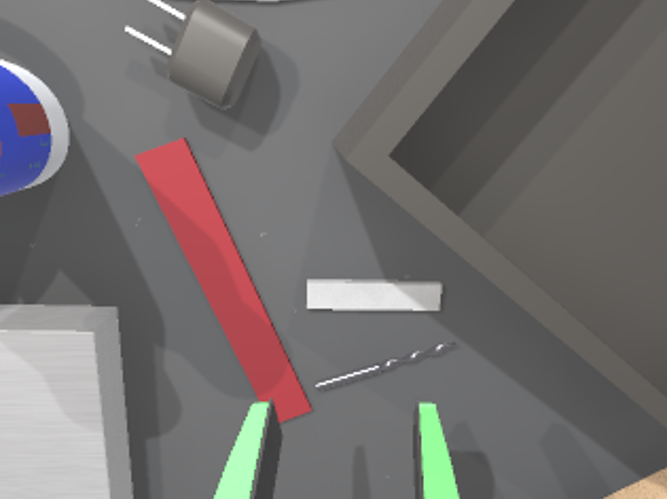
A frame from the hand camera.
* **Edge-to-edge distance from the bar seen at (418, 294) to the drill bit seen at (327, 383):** 0.019 m
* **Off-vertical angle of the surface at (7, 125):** 0 degrees
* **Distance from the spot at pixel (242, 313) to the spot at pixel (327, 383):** 0.052 m
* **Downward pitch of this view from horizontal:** 74 degrees
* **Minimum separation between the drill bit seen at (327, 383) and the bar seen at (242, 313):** 0.007 m
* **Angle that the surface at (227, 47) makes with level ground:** 3 degrees
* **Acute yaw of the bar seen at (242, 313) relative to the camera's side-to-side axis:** 69 degrees
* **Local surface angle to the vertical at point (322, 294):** 90 degrees
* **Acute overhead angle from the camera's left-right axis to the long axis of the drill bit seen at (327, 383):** 16 degrees
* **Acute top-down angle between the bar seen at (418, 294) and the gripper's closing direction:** 4 degrees
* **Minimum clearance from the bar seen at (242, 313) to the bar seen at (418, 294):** 0.018 m
